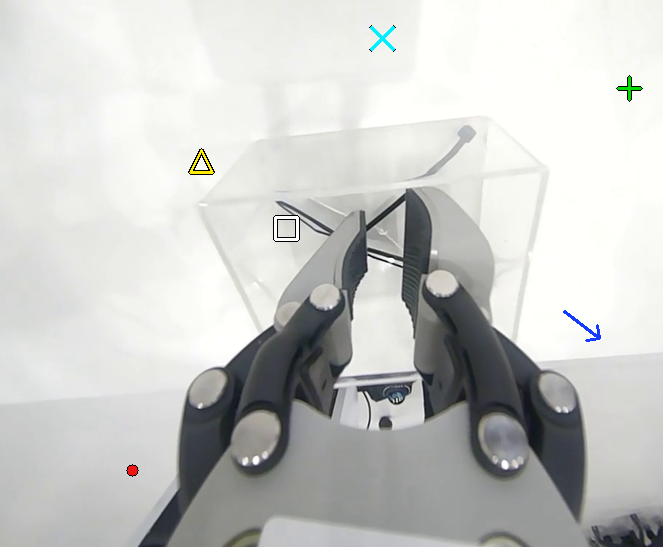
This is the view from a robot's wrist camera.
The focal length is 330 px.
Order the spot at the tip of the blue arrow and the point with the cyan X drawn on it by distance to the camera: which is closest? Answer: the point with the cyan X drawn on it
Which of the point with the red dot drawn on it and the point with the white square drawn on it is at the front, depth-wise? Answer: the point with the white square drawn on it
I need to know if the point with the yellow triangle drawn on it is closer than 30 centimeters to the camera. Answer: yes
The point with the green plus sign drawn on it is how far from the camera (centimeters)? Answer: 8.8 centimeters
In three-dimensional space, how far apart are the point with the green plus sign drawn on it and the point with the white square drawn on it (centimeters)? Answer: 14.2 centimeters
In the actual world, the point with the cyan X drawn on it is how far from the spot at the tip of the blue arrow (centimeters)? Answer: 19.9 centimeters
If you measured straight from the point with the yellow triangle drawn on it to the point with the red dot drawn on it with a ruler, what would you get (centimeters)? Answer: 242.8 centimeters
